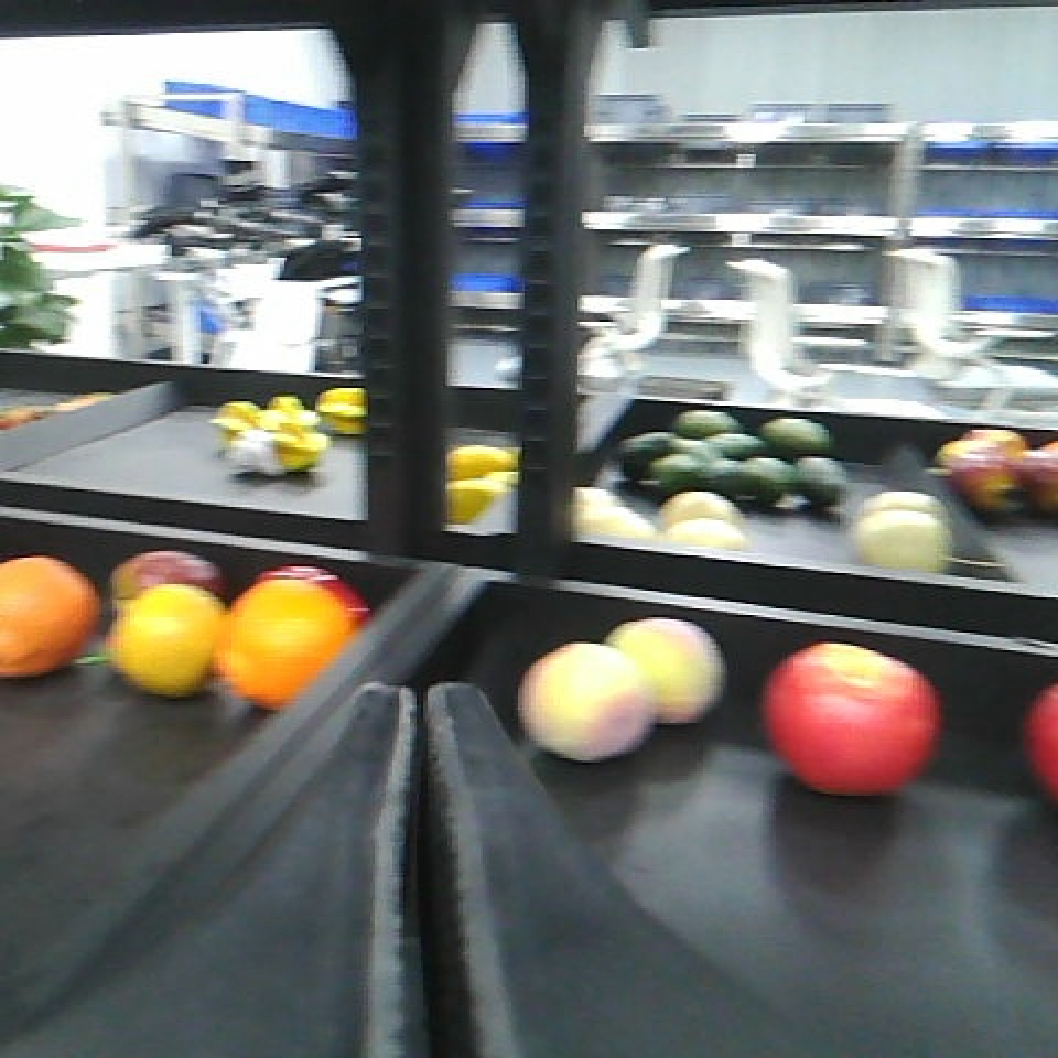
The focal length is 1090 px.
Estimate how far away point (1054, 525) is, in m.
1.25
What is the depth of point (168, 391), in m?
1.79
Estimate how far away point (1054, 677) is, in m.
0.74
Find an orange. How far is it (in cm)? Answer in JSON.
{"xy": [23, 611], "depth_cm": 80.2}
